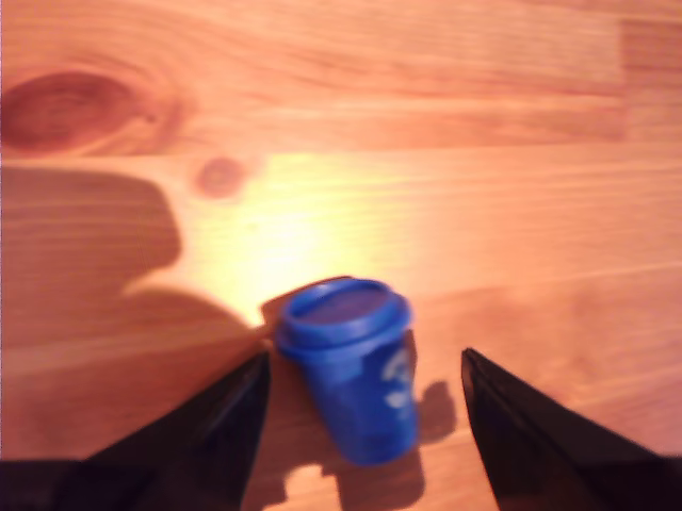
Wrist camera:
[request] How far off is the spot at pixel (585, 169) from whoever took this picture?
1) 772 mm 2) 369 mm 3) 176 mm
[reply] 3
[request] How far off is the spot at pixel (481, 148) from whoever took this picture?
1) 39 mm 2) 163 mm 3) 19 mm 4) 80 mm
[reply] 2
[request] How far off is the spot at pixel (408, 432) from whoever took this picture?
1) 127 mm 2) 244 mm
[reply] 1
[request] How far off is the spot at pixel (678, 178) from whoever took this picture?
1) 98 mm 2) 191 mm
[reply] 2
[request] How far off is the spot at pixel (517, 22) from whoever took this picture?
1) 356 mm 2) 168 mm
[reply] 2
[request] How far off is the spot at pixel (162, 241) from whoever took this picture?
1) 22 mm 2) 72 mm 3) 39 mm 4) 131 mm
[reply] 4
